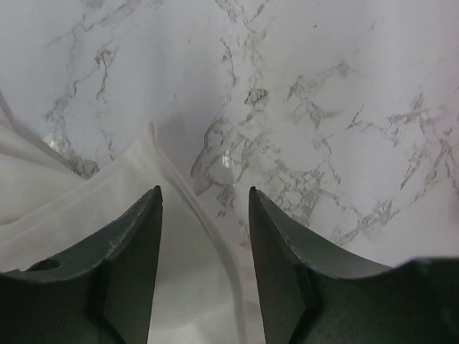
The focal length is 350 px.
tool tip to the thin wrinkled white cloth t-shirt near (8,207), distance please
(Unit: inches) Number only. 3.9
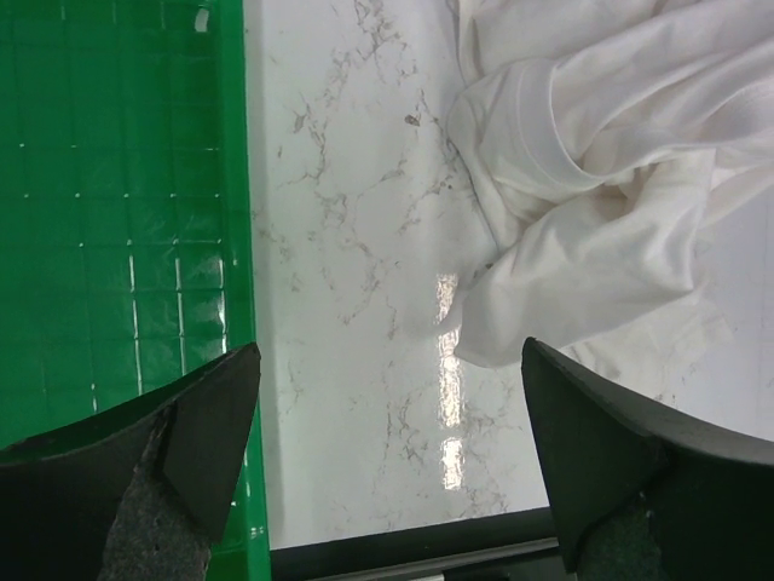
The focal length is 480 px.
tool tip to the thin wrinkled white cloth t-shirt near (611,121), distance please
(Unit: inches) Number only. 7.0
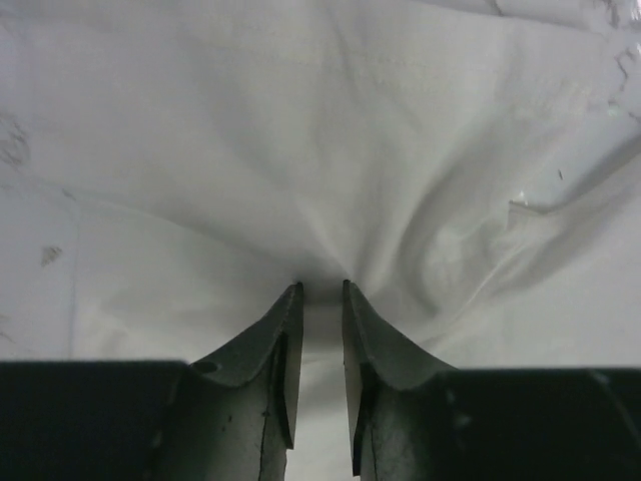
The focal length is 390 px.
tool tip to the thin wrinkled white cloth t-shirt near (212,154), distance please
(Unit: inches) Number only. 2.5
